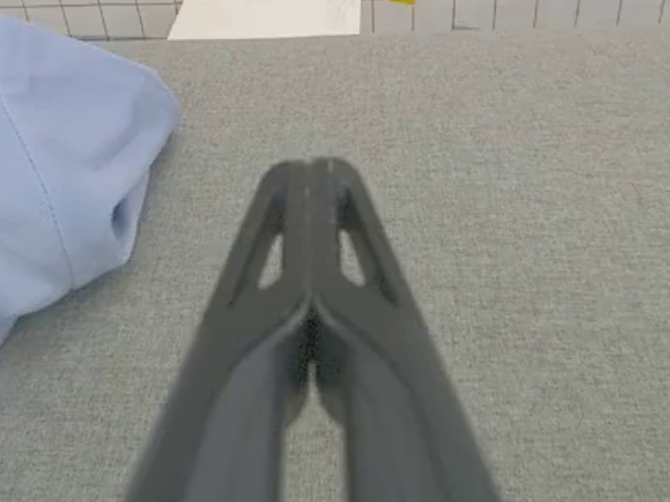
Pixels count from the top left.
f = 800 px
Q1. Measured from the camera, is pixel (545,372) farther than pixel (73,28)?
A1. nope

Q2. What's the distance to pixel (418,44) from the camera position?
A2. 41.9cm

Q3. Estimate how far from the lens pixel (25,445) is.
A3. 25.0cm

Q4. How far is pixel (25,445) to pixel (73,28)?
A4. 82.9cm

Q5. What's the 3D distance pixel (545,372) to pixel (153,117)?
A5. 18.1cm

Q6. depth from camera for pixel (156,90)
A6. 32.3cm

